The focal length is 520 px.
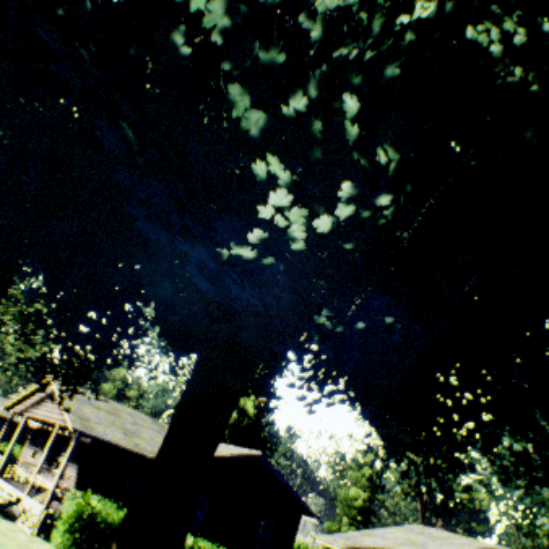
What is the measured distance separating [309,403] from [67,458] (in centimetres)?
1823

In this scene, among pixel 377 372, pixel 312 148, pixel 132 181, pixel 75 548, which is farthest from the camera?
pixel 75 548

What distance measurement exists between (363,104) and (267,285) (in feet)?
13.6

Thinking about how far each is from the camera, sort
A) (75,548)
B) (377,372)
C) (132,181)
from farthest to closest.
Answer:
(75,548), (377,372), (132,181)

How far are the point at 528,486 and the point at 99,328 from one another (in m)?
27.8

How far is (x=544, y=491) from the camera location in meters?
29.3

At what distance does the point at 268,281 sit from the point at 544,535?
255 feet

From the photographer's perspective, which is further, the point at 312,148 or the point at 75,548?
the point at 75,548

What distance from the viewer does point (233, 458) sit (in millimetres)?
27845

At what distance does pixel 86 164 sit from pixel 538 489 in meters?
30.7

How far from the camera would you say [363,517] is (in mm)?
63556

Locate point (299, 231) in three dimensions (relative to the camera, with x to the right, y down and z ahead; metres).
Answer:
(0.29, -0.50, 6.27)

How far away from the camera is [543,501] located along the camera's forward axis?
97.4ft

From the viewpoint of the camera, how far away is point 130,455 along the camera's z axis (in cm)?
2804

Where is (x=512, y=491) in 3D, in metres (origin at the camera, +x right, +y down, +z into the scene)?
(15.42, 14.16, 33.59)

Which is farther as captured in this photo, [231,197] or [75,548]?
[75,548]

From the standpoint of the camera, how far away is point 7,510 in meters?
23.7

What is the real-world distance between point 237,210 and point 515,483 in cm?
3042

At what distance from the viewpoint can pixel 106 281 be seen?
12.1 metres

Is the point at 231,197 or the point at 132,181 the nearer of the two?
the point at 132,181

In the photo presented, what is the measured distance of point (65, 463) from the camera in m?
21.9

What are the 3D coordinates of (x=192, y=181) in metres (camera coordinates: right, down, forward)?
(-1.25, -1.40, 7.92)

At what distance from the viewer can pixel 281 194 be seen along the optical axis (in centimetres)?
573
